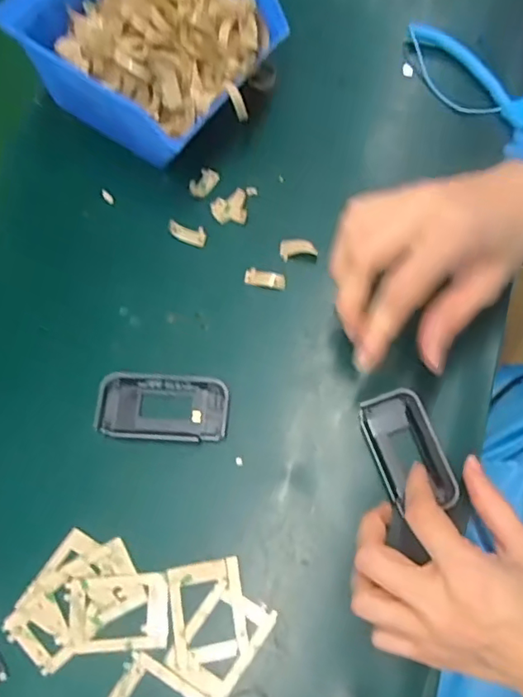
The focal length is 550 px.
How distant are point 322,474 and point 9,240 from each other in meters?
0.27

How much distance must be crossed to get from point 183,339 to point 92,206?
11.8cm

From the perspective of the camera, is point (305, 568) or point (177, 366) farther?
point (177, 366)

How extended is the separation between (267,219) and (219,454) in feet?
0.54

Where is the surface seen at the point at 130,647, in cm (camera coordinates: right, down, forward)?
(-7.1, 16.4, 29.2)

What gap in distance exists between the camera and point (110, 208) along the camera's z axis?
405 millimetres

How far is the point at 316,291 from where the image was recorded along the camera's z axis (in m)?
0.36

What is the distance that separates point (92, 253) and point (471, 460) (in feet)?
0.91

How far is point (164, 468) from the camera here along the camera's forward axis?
332 mm

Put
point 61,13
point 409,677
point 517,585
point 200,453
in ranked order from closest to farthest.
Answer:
point 517,585 < point 409,677 < point 200,453 < point 61,13

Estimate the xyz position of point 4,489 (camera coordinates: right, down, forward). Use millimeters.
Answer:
(-150, 86, 341)

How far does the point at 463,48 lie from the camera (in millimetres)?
427

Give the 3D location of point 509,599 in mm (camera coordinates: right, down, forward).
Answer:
(114, 115, 229)

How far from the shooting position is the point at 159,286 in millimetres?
377

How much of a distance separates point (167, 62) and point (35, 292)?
6.53 inches

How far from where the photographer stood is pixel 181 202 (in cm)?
39.6

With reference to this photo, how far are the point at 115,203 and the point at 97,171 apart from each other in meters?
0.03

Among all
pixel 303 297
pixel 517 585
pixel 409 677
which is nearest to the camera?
pixel 517 585

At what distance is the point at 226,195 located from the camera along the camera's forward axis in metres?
0.40

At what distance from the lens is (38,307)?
38.7cm

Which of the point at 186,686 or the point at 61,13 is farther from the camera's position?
the point at 61,13

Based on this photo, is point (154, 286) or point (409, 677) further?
point (154, 286)

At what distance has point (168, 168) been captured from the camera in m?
0.41
